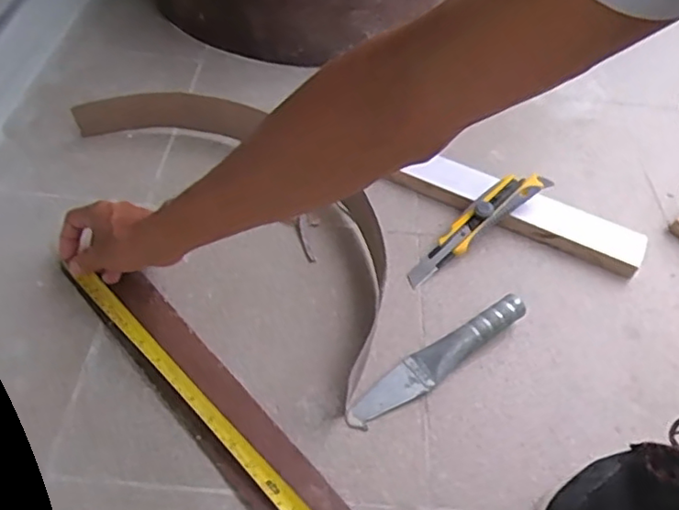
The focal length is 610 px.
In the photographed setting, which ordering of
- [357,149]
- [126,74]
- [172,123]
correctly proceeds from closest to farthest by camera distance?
[357,149]
[172,123]
[126,74]

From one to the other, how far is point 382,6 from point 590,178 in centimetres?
36.6

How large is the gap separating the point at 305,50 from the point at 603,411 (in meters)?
0.603

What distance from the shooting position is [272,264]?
2.093 ft

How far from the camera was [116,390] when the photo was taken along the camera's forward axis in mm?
524

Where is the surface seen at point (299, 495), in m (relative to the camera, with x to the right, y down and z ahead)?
(-0.031, 0.187, 0.473)

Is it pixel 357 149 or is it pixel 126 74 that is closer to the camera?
pixel 357 149

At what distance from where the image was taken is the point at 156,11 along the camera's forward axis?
89.2 centimetres

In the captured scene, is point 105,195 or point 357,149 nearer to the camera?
point 357,149

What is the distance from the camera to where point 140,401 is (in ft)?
1.700

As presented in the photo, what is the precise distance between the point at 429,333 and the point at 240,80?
47.3 cm

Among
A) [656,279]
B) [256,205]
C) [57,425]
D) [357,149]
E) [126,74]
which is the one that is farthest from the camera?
[126,74]

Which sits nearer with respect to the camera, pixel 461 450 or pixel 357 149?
pixel 357 149

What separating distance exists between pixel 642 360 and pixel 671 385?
0.033 meters

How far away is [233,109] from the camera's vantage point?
71.6 centimetres

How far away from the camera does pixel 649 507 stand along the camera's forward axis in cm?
45.9

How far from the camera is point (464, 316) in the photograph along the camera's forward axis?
60.3cm

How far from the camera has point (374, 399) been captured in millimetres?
535

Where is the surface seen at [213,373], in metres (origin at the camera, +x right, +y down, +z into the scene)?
(-0.113, 0.106, 0.543)

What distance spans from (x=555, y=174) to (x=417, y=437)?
0.391m

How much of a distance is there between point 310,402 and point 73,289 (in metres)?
0.256

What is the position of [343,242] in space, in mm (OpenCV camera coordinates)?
(4, -13, 644)

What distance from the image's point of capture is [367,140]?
14.02 inches
